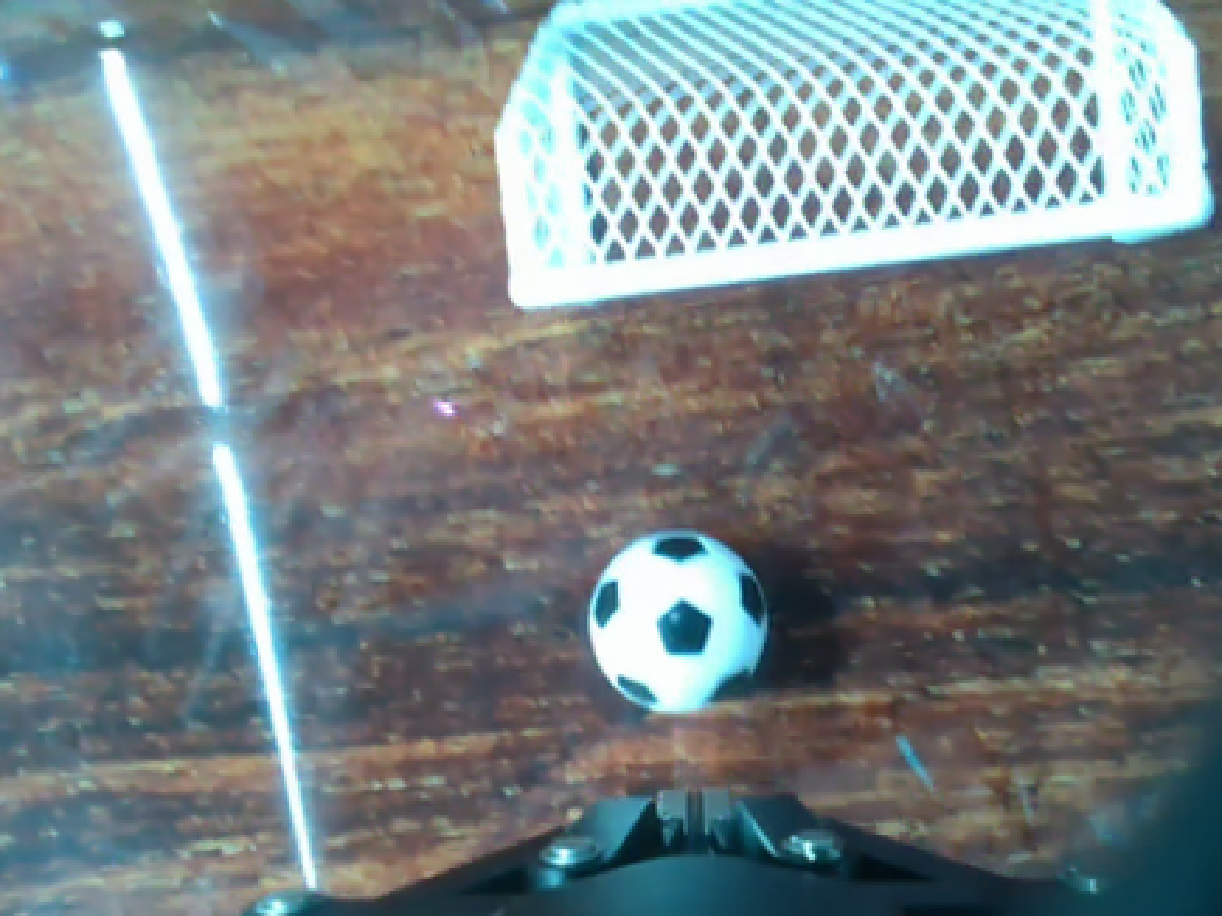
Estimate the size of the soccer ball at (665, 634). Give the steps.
True size ≈ 3.6 cm
Edge pixels: (615, 685), (740, 560)
Size in the image = √((740 − 615)² + (685 − 560)²) = 177 px
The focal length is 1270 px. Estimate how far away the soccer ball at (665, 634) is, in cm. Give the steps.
Depth = focal length × true size / size in the image = 1270 × 3.6 / 177 = 25.8 cm
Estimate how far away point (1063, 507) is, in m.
0.265
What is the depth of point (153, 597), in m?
0.286
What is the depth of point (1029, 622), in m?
0.268
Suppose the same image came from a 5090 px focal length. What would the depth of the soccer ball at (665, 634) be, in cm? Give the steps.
Depth = focal length × true size / size in the image = 5090 × 3.6 / 177 = 103.5 cm
